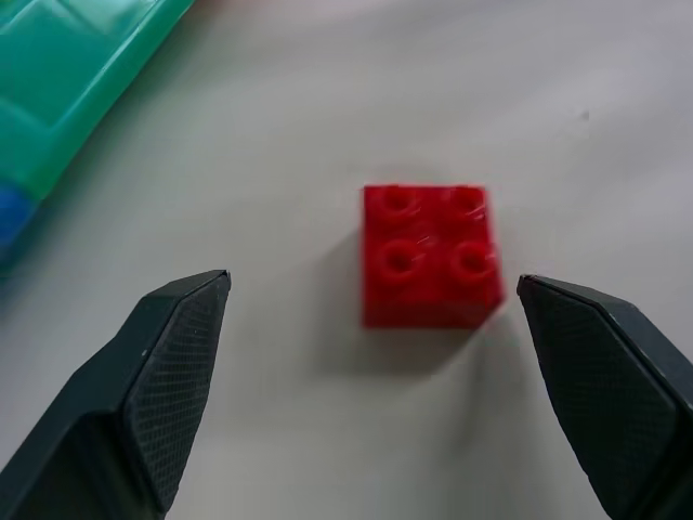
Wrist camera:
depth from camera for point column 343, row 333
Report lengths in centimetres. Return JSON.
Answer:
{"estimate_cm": 11.6}
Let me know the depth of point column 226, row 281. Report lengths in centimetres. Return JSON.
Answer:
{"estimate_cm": 10.0}
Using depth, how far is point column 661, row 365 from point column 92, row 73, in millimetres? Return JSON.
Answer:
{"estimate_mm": 159}
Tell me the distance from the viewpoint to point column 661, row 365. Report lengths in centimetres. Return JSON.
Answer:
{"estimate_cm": 6.0}
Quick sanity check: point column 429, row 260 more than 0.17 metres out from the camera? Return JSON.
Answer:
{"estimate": false}
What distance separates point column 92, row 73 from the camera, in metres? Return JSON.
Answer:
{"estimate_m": 0.129}
